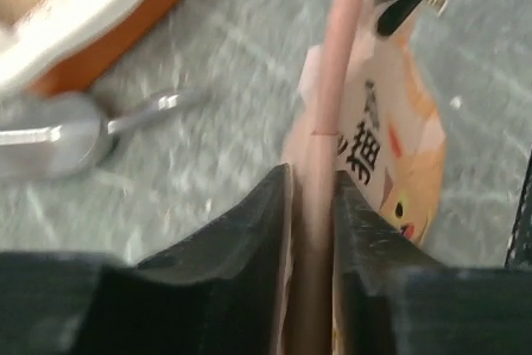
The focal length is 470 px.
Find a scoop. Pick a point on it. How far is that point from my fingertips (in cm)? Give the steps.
Where the fingertips would meet: pixel (311, 179), depth ≈ 14.9 cm
Scoop: pixel (63, 138), depth ≈ 45.9 cm
Forward = object depth - fingertip depth = 45.9 - 14.9 = 31.0 cm
Right of the fingertips ≈ -25.9 cm
Down from the fingertips ≈ -0.4 cm
Distance = √(forward² + right² + down²) = √(31.0² + (-25.9)² + (-0.4)²) = 40.4 cm
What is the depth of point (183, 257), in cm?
7.9
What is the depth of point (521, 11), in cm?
45.0
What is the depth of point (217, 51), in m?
0.481
